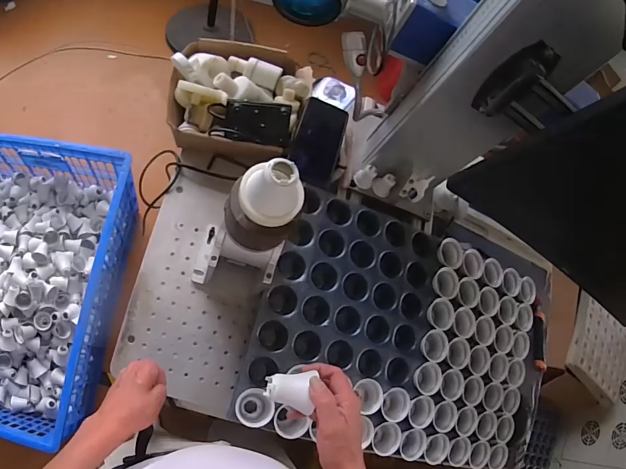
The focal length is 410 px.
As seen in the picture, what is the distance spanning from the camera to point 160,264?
1.958 ft

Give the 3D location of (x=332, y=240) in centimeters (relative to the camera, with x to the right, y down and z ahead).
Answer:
(3.1, 0.9, 66.5)

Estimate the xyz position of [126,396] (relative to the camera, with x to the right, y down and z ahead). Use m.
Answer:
(-0.198, 0.176, 0.384)

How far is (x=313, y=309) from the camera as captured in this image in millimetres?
624

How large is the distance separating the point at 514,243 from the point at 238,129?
0.654 meters

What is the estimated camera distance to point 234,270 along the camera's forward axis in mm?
630

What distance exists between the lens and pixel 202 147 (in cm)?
66.6

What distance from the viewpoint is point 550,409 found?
1589 mm

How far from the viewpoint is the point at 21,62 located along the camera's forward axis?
1503mm

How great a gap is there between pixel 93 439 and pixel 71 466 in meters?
0.039

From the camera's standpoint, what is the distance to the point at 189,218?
2.077ft

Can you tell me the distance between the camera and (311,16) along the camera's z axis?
1.516ft

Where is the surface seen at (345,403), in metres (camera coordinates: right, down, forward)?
(0.043, 0.186, 0.430)

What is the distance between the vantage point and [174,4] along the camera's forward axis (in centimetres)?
171.2

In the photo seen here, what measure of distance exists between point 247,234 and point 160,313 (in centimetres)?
24.7
